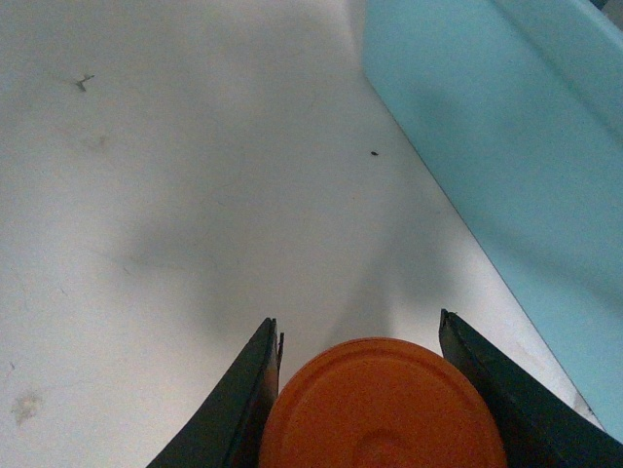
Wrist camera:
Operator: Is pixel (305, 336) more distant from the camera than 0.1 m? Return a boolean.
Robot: True
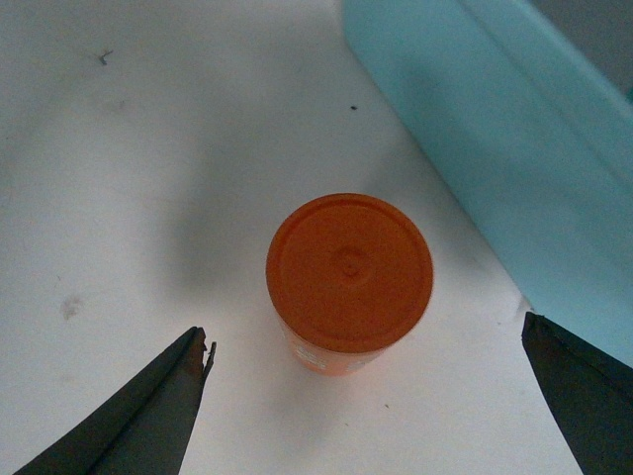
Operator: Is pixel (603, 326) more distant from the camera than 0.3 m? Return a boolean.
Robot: False
